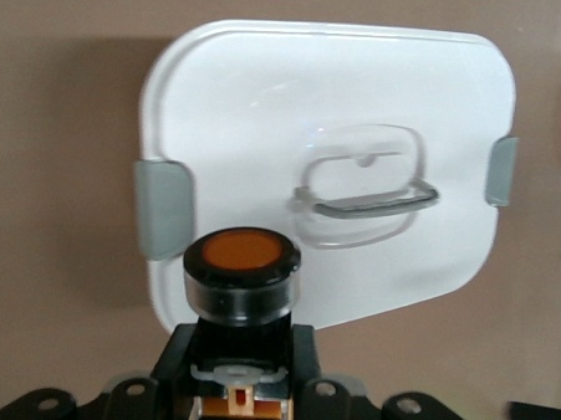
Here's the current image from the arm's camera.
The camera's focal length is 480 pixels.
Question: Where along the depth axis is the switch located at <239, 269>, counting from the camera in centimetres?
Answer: 12.6

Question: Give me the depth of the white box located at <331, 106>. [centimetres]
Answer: 34.1

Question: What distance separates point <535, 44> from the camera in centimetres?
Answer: 63.0

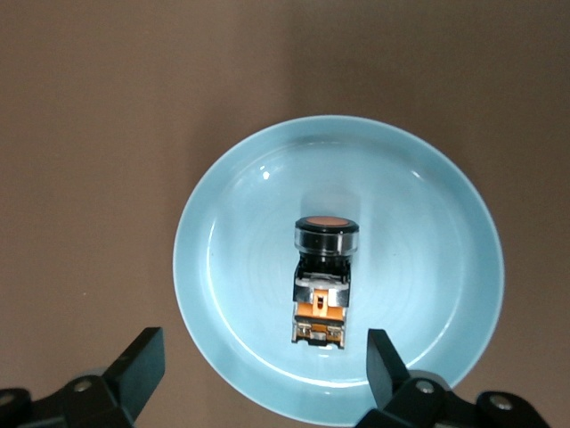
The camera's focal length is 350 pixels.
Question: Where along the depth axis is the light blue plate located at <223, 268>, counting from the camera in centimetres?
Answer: 21.9

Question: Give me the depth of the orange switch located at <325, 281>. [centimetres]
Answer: 17.9

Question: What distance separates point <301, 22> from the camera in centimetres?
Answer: 18.9

